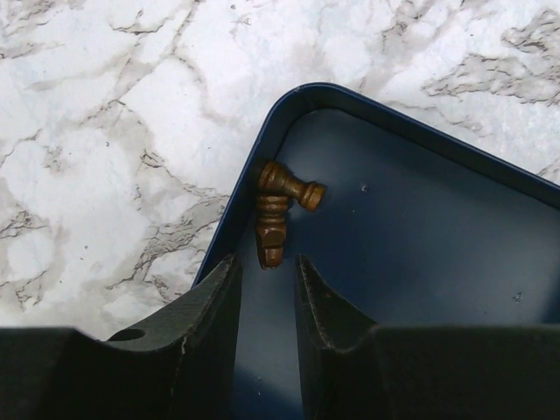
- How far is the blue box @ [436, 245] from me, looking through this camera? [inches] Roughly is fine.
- 7 in
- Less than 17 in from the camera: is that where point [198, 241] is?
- Yes
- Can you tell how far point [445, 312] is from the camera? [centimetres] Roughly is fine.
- 19 cm
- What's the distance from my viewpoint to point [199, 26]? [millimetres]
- 200 mm
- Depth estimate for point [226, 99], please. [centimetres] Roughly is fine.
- 20 cm
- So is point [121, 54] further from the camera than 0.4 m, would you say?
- No
